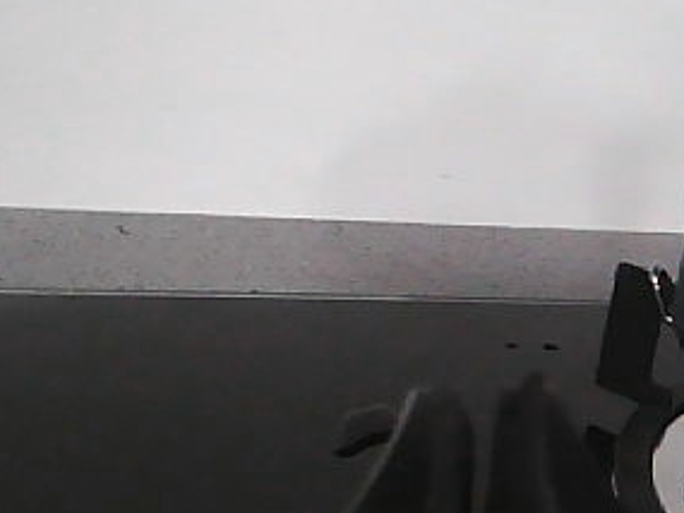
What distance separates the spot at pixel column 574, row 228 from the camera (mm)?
approx. 617 millimetres

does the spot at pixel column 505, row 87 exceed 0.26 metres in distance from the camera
yep

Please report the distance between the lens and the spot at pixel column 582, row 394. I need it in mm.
approx. 450 millimetres

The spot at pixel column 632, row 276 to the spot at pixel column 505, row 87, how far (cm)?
approx. 19.0 centimetres

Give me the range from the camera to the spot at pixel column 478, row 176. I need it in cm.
approx. 59.7 centimetres

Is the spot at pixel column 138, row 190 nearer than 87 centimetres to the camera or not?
yep

